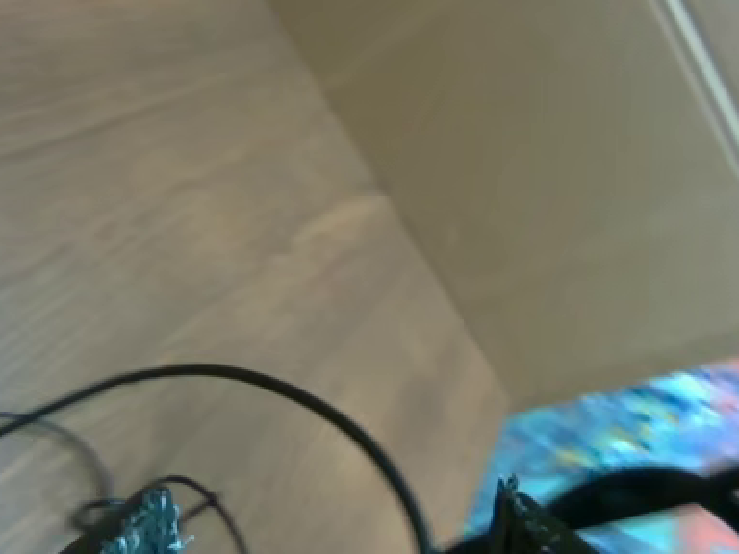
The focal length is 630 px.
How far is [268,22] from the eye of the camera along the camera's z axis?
0.879 m

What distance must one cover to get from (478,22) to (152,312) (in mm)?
535

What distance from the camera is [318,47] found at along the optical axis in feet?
2.943

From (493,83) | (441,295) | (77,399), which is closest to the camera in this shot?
(77,399)

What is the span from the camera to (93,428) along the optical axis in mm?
484

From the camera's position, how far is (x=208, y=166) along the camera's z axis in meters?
0.689

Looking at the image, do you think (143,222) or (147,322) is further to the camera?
(143,222)

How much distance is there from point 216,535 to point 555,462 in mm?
706

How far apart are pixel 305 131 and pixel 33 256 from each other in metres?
0.440

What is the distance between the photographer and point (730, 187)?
758 millimetres

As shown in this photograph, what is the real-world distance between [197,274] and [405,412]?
33.0 cm

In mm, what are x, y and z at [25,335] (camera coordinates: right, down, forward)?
(-266, 45, 470)

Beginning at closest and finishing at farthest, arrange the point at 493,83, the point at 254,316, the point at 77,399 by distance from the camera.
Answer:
1. the point at 77,399
2. the point at 254,316
3. the point at 493,83

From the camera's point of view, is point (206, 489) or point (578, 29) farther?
point (578, 29)

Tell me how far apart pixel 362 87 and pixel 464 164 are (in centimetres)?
18.1

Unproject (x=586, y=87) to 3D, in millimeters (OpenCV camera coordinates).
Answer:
(261, -229, 775)

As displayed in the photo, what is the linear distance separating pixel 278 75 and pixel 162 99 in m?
0.221

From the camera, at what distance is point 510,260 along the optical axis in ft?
3.006

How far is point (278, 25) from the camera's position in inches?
35.12

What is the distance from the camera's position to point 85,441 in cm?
47.6

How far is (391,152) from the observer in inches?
36.28

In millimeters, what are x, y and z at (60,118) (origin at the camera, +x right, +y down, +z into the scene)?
(-284, -146, 565)

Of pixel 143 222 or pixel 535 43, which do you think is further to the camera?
pixel 535 43
